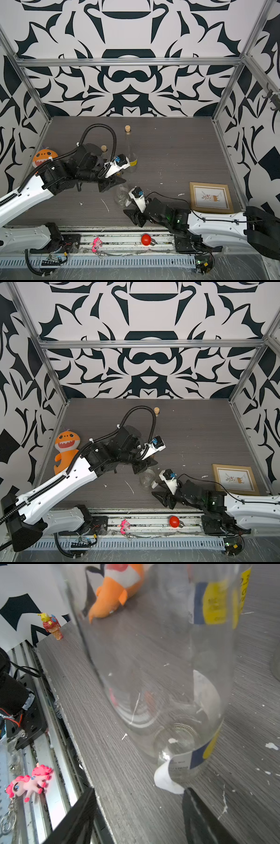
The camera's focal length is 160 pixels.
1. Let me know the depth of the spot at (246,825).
about 14.0 centimetres
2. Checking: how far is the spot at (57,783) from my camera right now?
about 21.8 centimetres
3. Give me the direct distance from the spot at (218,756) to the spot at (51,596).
about 62.9 centimetres
